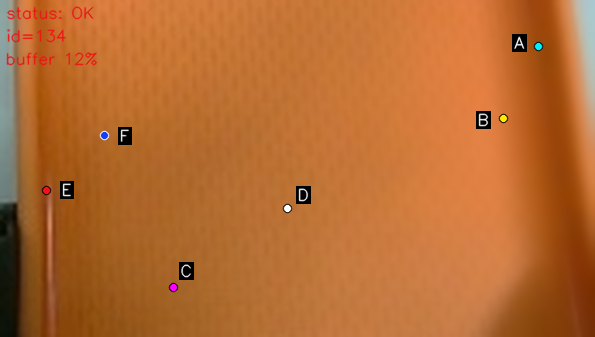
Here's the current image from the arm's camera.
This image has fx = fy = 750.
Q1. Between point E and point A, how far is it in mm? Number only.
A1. 66

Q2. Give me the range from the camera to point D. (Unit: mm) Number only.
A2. 95

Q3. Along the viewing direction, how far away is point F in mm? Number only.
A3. 96

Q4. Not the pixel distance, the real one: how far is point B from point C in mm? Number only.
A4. 47

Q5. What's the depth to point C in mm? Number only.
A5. 91

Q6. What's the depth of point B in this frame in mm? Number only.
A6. 98

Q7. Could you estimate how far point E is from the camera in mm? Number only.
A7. 92

